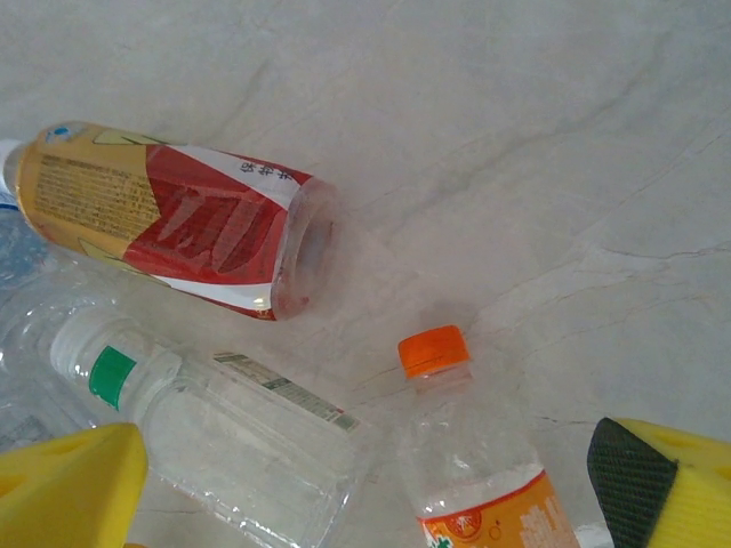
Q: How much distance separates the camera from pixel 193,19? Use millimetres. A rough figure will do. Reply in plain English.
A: Roughly 270 mm.
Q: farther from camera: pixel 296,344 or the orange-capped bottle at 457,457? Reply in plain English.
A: It would be pixel 296,344.
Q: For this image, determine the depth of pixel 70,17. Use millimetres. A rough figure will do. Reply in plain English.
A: About 288 mm.
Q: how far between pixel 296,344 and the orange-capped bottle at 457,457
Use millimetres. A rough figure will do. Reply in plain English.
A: Around 101 mm.
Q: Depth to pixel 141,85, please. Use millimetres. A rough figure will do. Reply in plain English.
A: Around 273 mm.
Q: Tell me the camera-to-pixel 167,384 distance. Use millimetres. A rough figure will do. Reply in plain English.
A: Approximately 191 mm.
